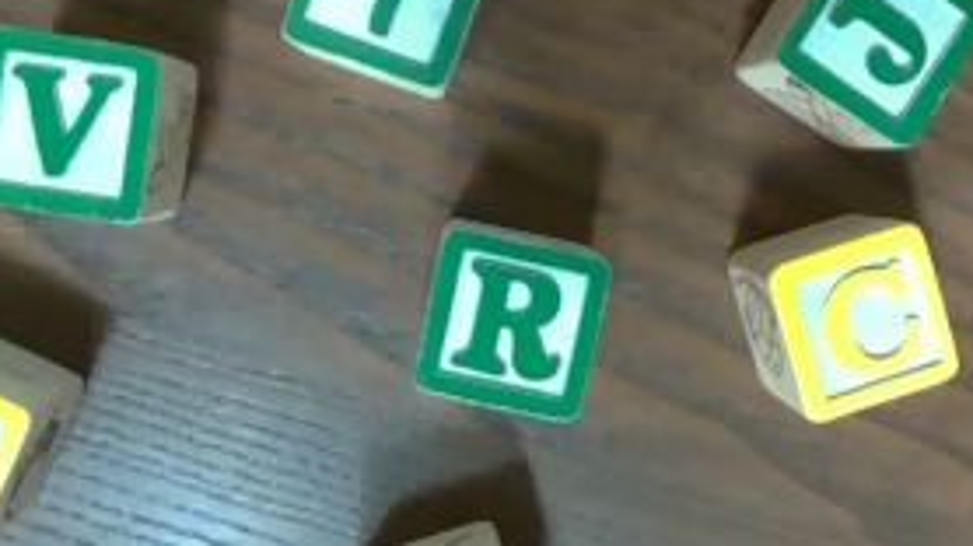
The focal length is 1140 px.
Estimate the true distance between the green picture cube located at column 85, row 113 and the yellow block located at column 855, row 292.
Answer:
approximately 13.7 cm
I'd like the distance from the camera to the yellow block located at column 855, row 292.
Answer:
approximately 20.2 cm
Not the length, the width: how wide is the yellow block located at column 855, row 292?
Answer:
approximately 2.9 cm
How far does the camera sit from the green picture cube located at column 85, row 113?
Answer:
approximately 19.3 cm
